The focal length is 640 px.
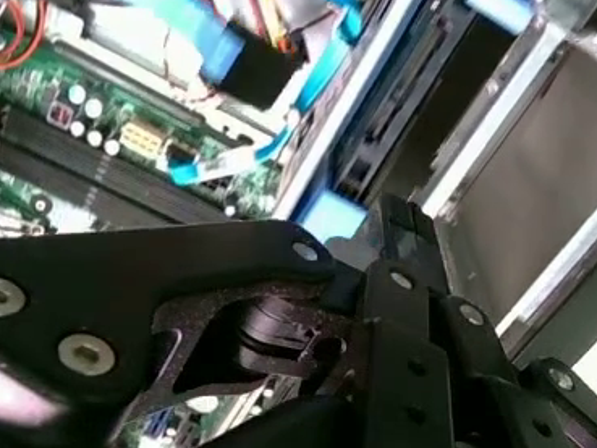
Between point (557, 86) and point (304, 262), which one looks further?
point (557, 86)

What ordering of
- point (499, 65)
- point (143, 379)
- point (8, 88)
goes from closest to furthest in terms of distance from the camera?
point (143, 379)
point (499, 65)
point (8, 88)

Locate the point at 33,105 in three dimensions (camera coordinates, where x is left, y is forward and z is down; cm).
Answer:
(13.1, 33.5, -5.8)

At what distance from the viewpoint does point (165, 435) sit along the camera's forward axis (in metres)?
0.427

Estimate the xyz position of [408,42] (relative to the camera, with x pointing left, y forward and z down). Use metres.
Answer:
(-0.031, 0.181, -0.050)

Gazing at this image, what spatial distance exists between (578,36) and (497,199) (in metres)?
0.145

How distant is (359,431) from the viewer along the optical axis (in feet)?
0.253

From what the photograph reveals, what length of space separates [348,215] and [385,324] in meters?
0.100

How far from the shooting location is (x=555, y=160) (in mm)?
268

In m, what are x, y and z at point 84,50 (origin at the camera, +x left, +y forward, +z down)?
(0.104, 0.332, -0.084)

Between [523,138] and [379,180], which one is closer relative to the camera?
[379,180]

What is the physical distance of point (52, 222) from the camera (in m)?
0.366

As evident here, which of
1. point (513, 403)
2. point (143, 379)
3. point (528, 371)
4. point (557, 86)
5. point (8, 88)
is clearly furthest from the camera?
point (8, 88)

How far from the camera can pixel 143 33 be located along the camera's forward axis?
0.326 m

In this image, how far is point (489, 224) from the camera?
303mm

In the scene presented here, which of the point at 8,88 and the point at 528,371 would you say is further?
the point at 8,88

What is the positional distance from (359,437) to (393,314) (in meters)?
0.035

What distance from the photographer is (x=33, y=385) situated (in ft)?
0.219

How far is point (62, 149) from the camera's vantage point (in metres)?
0.338

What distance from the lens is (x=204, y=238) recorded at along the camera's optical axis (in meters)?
0.104

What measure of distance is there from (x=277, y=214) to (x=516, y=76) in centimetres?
8.4

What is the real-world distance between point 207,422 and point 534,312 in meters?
0.282

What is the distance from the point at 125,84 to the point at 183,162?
47 mm
